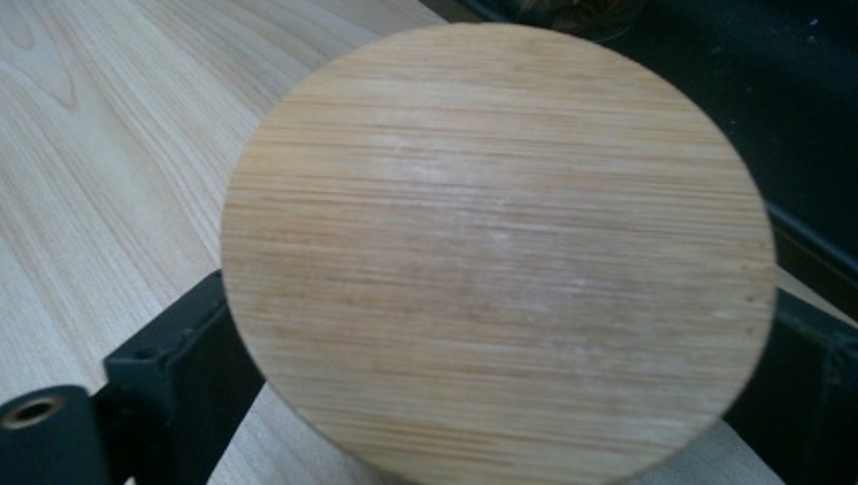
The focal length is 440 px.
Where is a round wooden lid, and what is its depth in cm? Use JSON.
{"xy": [498, 263], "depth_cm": 5.0}
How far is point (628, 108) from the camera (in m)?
0.062
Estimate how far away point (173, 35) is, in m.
0.198
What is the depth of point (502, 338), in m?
0.046
